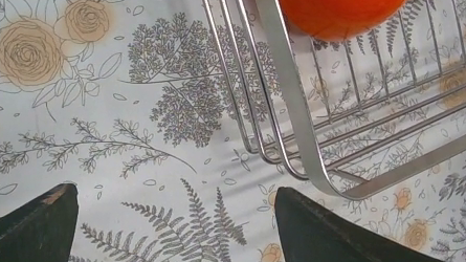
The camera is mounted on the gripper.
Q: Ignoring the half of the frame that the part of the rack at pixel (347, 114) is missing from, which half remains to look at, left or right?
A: right
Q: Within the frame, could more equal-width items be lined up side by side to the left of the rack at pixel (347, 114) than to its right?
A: yes
